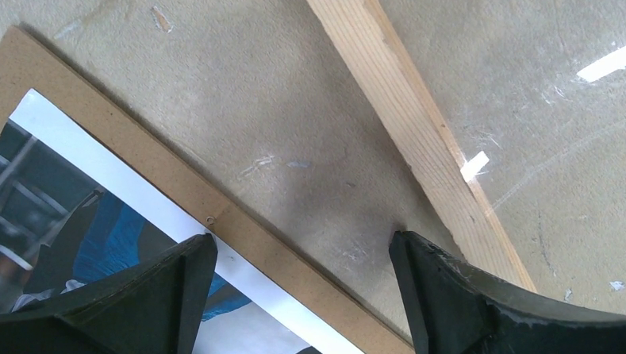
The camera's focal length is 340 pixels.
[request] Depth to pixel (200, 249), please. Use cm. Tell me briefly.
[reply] Depth: 12.9 cm.
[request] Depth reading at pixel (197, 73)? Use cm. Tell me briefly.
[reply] Somewhere near 13.1 cm.
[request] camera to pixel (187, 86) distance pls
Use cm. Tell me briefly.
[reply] I'd say 13.3 cm.
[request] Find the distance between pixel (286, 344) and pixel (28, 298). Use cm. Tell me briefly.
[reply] Somewhere around 13.0 cm.
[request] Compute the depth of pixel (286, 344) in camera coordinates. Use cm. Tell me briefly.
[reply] Looks like 17.2 cm.
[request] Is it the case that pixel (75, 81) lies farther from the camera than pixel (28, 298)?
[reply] No.
